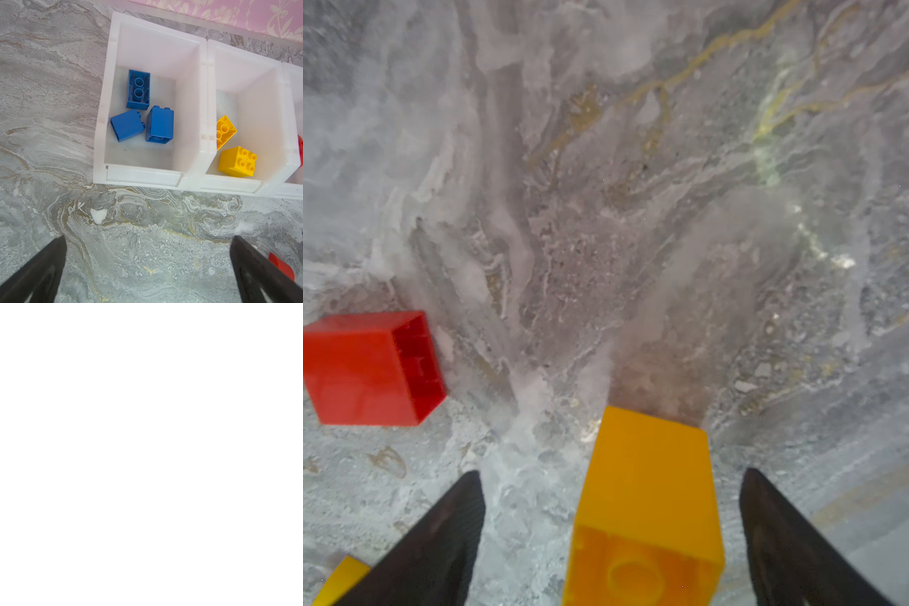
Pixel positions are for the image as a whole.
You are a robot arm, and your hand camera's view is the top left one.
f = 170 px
the containers @ column 203, row 110 left/right of gripper:
right
approach-axis distance from the fingertips to the containers @ column 203, row 110:
13.3 centimeters
